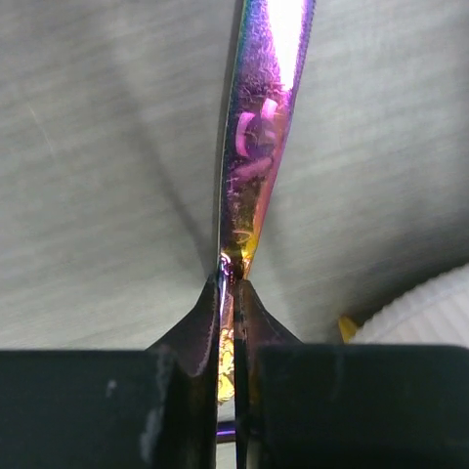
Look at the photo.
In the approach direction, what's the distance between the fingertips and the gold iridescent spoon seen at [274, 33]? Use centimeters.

1.8 cm.

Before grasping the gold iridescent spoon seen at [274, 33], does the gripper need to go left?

No.

